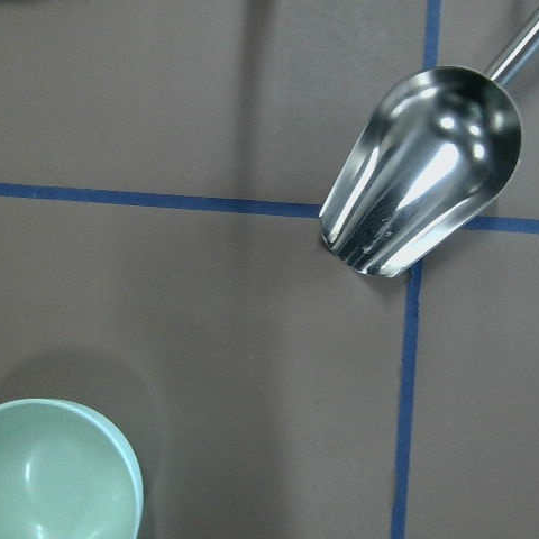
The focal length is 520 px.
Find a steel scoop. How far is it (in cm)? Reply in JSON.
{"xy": [426, 168], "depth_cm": 35.3}
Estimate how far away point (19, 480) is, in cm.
38.4
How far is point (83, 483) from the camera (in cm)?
38.5
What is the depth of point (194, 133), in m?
0.390
